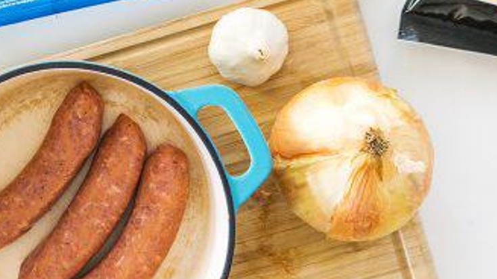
- Give me the width of the yellow onion, please. Reply in plain English.
- The physical width of the yellow onion comes out to 10.5 cm.
- What's the range from the camera to the seared sausage link near column 87, row 214? Reply in plain English.
- The seared sausage link near column 87, row 214 sits 96.0 cm from the camera.
- Report the depth value at the yellow onion. Reply in plain English.
- Relative to the camera, the yellow onion sits at a depth of 90.4 cm.
